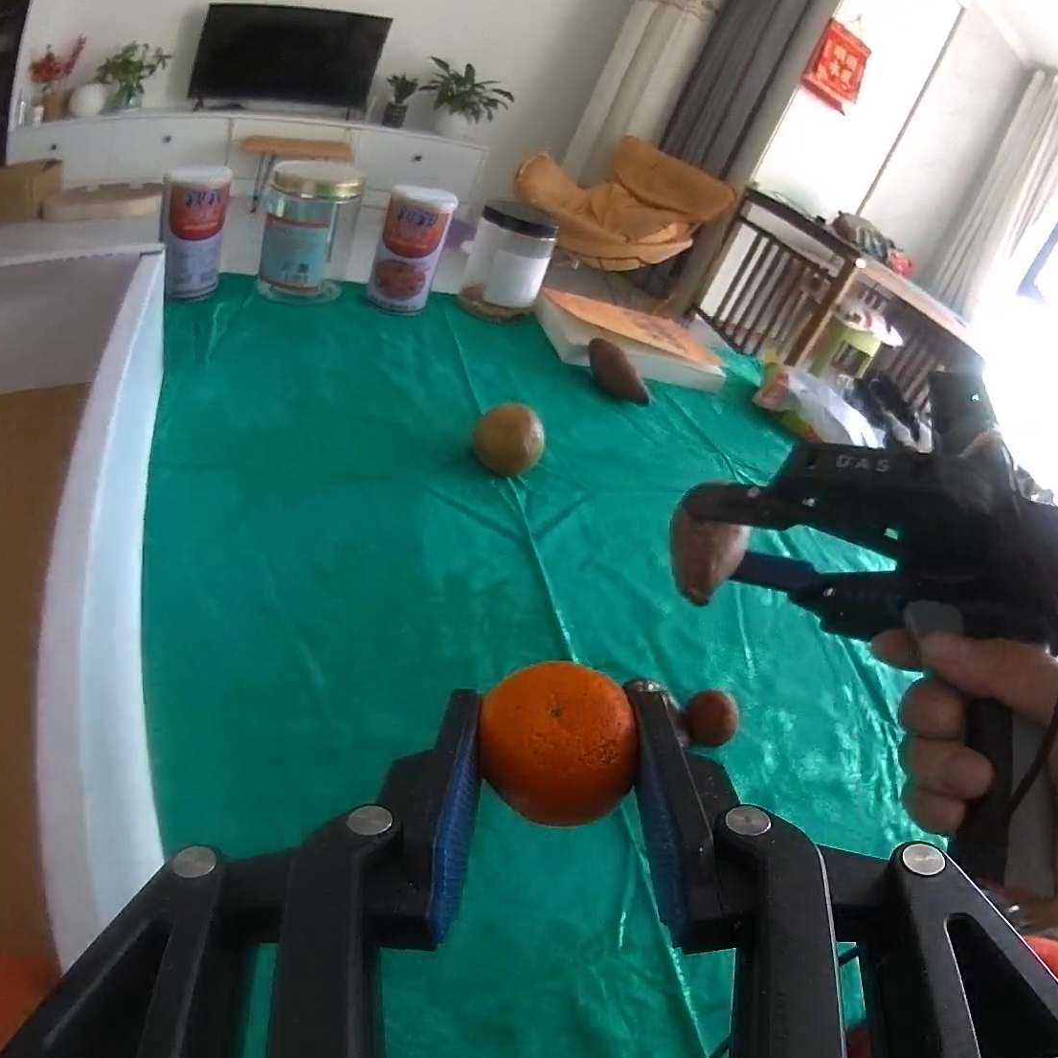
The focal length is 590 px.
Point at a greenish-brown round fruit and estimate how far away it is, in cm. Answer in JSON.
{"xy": [510, 440], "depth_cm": 38.6}
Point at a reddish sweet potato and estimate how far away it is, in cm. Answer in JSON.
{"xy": [698, 564], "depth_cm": 26.5}
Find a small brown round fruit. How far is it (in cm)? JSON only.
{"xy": [711, 716], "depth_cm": 29.1}
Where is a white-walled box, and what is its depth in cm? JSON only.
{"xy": [110, 458], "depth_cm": 18.2}
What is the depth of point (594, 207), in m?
2.060
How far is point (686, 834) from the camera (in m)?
0.077
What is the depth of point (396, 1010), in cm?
16.8
